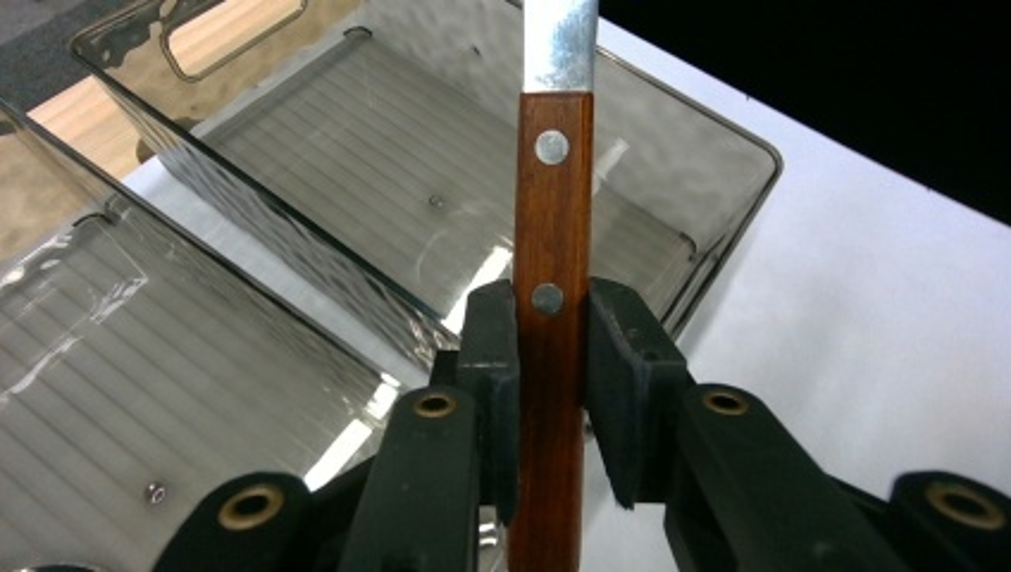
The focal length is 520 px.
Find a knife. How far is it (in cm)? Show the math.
Location: (544, 475)
Opposite edges: (513, 284), (586, 287)
Apparent size = √((586 − 513)² + (287 − 284)²) = 73 px
Actual size ≈ 1.2 cm
Depth = focal length × actual size / apparent size = 520 × 1.2 / 73 = 8.5 cm
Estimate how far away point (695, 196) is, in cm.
26.5
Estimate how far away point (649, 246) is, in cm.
28.3
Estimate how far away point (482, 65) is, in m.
0.292
